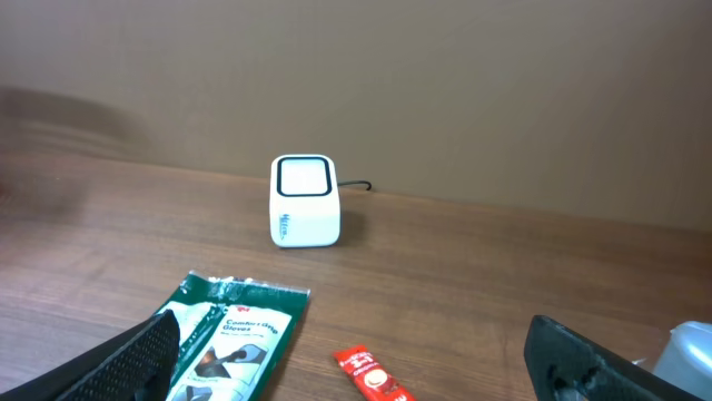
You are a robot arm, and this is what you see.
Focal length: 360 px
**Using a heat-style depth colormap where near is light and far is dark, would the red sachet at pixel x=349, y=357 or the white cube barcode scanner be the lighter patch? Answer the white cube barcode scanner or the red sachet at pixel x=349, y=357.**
the red sachet

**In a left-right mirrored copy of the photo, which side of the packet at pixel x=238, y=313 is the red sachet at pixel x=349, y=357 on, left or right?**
left

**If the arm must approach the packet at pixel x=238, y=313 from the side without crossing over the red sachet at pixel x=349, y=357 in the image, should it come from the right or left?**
left

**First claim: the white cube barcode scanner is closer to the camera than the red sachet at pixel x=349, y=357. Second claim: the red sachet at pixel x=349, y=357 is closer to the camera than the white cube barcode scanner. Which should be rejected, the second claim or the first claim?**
the first claim

